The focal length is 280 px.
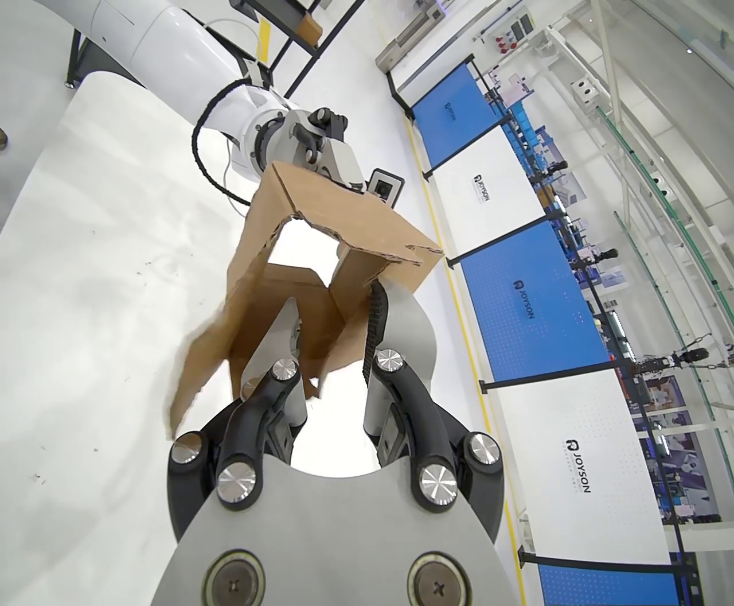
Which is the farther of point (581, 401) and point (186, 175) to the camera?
point (581, 401)

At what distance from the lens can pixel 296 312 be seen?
0.400 ft

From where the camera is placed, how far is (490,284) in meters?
2.69

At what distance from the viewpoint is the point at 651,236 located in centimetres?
356.8

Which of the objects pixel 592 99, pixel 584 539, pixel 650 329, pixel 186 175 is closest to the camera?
pixel 186 175

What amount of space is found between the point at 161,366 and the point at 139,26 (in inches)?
14.83

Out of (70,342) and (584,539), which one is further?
(584,539)

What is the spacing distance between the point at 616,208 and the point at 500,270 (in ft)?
9.42

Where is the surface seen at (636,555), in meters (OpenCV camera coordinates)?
(1.958, 1.771, 1.644)

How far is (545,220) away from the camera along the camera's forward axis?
96.42 inches

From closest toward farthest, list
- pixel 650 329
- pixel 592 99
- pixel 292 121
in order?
pixel 292 121 < pixel 650 329 < pixel 592 99

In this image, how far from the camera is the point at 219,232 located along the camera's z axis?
0.50 m

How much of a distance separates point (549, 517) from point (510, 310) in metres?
1.67

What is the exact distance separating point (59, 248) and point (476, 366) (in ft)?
9.10

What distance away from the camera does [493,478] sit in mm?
64

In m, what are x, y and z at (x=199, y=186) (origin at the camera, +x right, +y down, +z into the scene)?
(-0.280, -0.199, 0.507)

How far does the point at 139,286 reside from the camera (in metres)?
0.38

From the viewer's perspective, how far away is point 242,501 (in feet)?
0.18

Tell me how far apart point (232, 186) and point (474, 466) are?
62.1cm

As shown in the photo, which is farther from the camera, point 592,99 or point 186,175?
point 592,99

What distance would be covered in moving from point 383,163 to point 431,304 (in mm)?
1375

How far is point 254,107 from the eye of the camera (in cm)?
29.6

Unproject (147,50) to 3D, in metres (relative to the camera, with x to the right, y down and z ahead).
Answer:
(-0.202, -0.244, 0.259)
